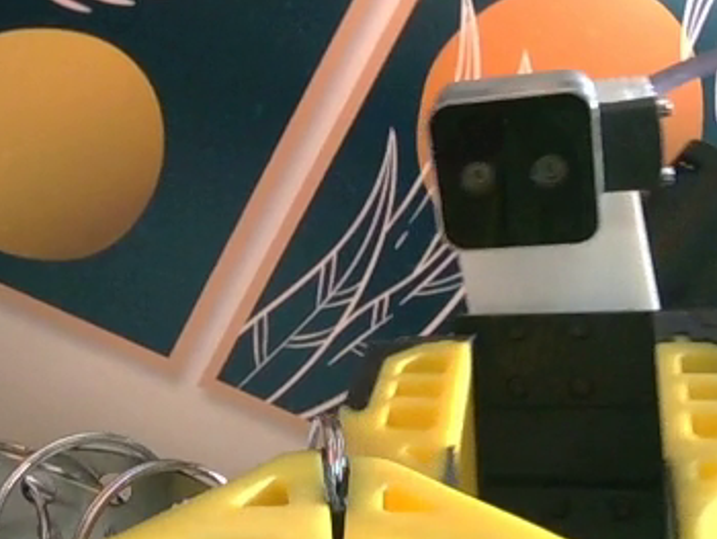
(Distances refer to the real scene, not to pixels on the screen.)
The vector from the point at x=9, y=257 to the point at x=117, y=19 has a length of 20.1 cm.
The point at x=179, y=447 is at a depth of 67.4 cm.
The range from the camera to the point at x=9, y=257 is 61.2 cm.
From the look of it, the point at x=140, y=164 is 60.2 cm from the camera.
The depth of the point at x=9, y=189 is 59.6 cm.
